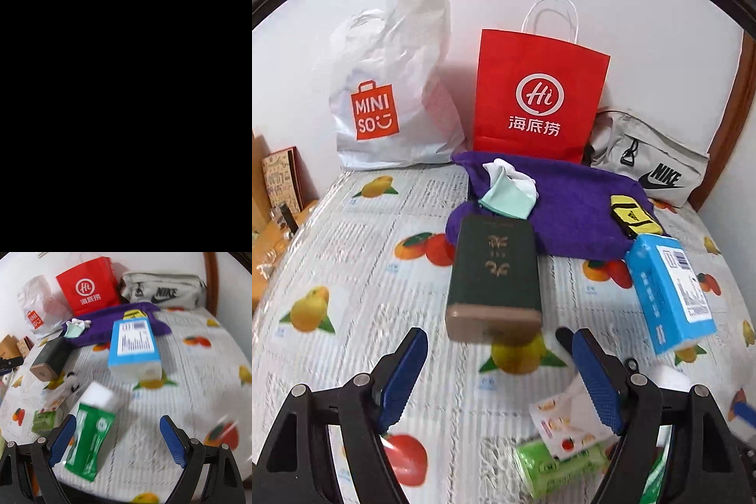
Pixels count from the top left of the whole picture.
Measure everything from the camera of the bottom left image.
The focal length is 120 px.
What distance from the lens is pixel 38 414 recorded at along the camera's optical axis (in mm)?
187

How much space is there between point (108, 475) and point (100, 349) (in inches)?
11.53

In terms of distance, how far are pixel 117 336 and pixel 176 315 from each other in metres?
0.293

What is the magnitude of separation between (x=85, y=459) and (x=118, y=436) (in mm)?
65

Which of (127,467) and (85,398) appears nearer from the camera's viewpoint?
(127,467)

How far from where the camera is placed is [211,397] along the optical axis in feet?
0.580

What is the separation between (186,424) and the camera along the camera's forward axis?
0.162m

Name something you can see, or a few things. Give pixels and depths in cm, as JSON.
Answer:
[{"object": "mint cuff", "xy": [75, 328], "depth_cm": 39.0}, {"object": "yellow pouch", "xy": [134, 314], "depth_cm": 36.2}, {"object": "white sponge", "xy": [102, 397], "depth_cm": 17.6}, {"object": "green packet", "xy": [90, 439], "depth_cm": 15.0}]

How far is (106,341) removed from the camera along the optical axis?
12.88 inches

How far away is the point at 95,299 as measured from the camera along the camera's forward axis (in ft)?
1.395

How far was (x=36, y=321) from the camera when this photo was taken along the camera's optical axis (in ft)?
1.330

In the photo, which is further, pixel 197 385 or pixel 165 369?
pixel 165 369

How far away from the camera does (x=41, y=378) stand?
28.4cm

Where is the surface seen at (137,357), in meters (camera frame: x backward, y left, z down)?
(-0.192, -0.019, -0.034)

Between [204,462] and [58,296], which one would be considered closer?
[204,462]

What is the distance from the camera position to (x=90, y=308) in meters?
0.463

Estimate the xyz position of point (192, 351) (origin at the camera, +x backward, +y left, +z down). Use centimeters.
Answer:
(-25.2, -16.1, -6.4)

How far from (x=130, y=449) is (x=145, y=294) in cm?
50.3
